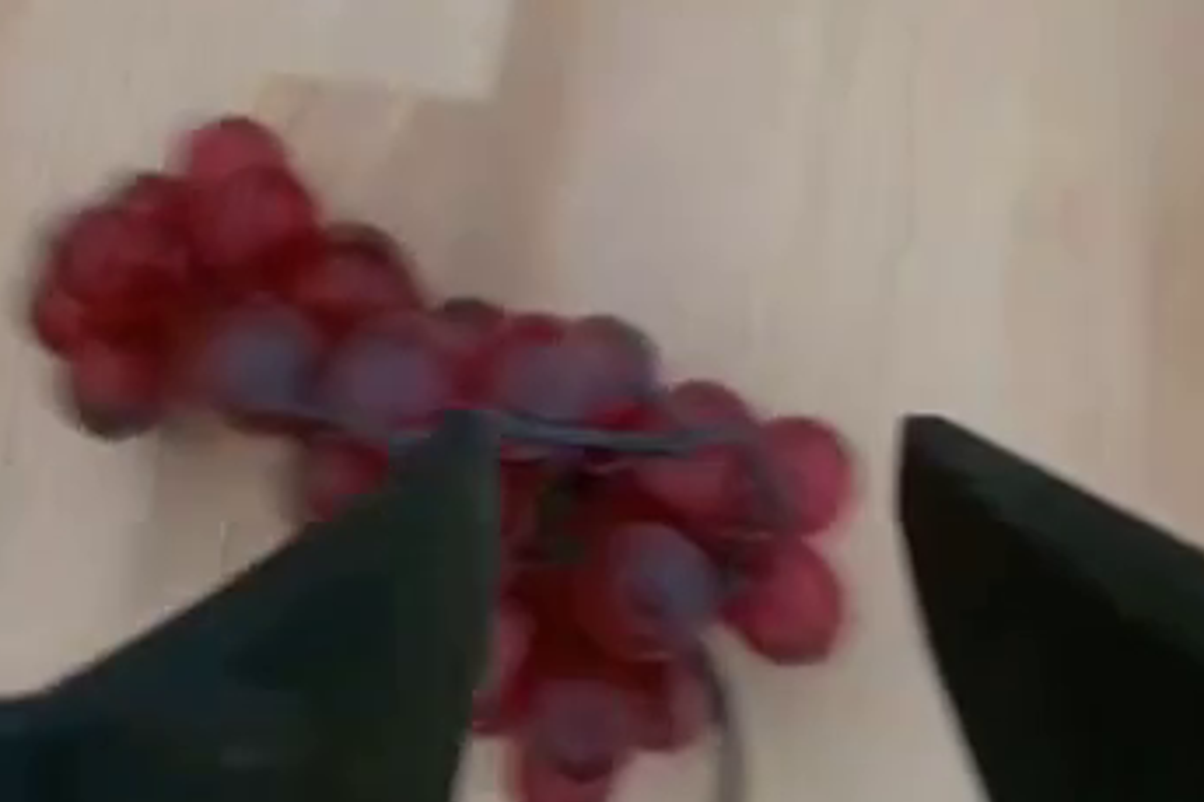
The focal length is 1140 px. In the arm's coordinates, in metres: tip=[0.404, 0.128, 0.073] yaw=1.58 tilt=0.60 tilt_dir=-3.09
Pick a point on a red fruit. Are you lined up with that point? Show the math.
Red fruit: pixel (789, 604)
Going straight down, the gripper lands at: (694, 480)
Gap right in the picture ~ 0.013 m
Gap up in the picture ~ -0.016 m
Picture right, in the arm's axes = (cos(yaw), sin(yaw)) = (cos(1.58), sin(1.58)) = (-0.009, 1.000)
Picture up, in the arm's axes = (-sin(yaw), cos(yaw)) = (-1.000, -0.009)
Move = gap right * picture right + gap up * picture up = 0.013 * (-0.009, 1.000) + (-0.016) * (-1.000, -0.009) = (0.016, 0.013) m
Goal = tip + move = (0.404, 0.128) + (0.016, 0.013) = (0.420, 0.141) m
Distance to move = sqrt(0.016**2 + 0.013**2) = 0.021 m
Lined up (within 0.02 m)? 0.021 >= 0.02, so no
